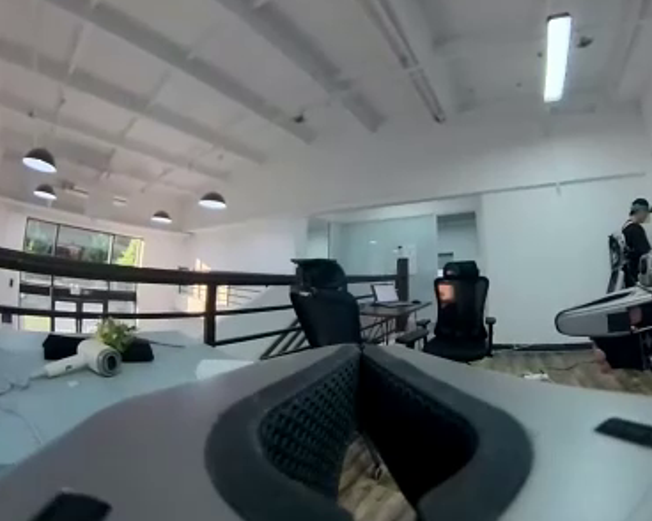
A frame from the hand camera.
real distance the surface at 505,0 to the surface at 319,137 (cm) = 405.0
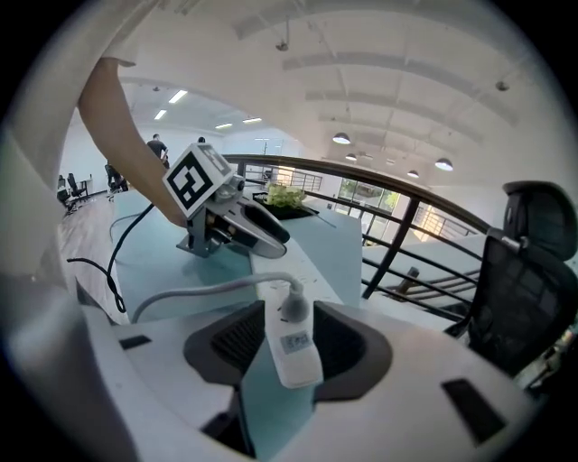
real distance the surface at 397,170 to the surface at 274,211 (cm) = 692.8
